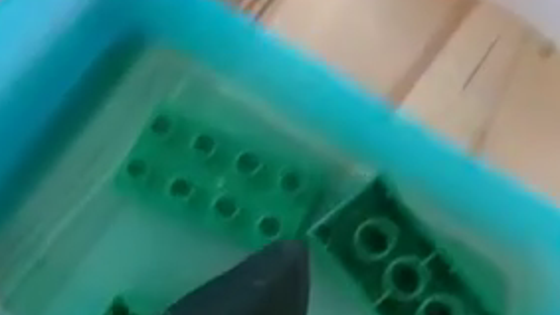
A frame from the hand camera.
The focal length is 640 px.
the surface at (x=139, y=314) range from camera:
217 millimeters
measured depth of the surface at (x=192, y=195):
225 millimeters
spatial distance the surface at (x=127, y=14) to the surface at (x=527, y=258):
164 millimeters
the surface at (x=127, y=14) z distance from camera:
238 millimeters
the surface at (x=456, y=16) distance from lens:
247 millimeters
